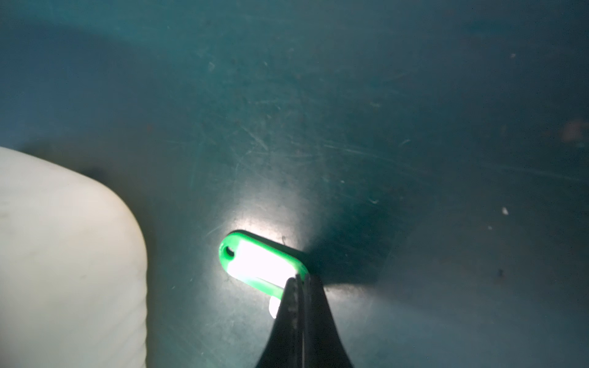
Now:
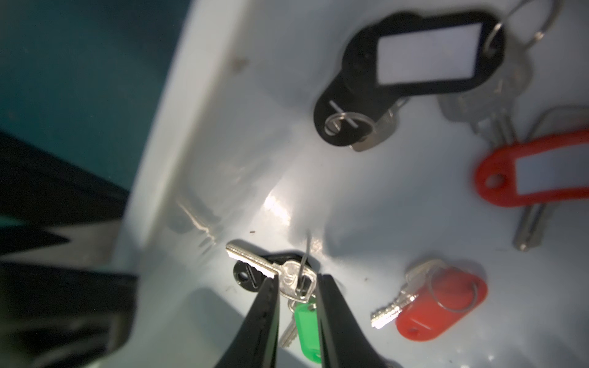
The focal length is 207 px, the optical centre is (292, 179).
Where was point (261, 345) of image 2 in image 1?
on the gripper
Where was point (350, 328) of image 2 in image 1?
on the gripper
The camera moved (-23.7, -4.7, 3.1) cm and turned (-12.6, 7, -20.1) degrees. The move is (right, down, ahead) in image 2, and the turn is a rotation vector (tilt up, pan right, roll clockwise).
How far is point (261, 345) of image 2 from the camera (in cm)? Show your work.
In image 1: it moves with the camera, so can't triangulate
Depth by eye ≈ 6.8 cm
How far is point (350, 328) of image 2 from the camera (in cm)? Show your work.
In image 1: it moves with the camera, so can't triangulate
Depth by eye ≈ 6.7 cm
